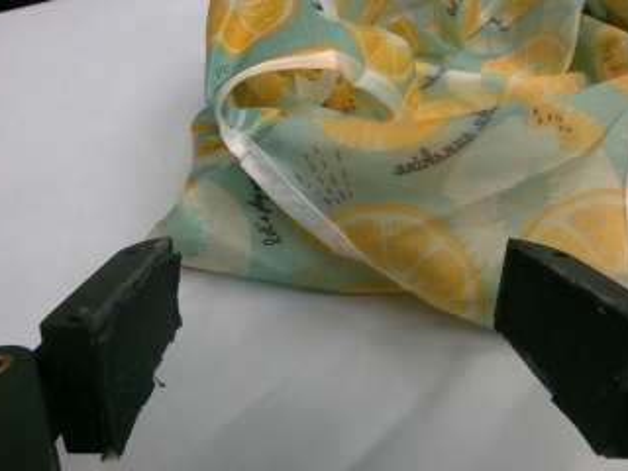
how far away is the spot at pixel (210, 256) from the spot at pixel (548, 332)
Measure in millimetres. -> 103
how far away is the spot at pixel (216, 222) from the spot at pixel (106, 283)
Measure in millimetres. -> 71
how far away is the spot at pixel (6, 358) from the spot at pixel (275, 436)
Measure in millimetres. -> 82
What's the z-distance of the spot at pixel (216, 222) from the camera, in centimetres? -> 14.3
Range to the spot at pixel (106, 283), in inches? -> 2.9
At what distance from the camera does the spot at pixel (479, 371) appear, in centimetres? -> 13.8
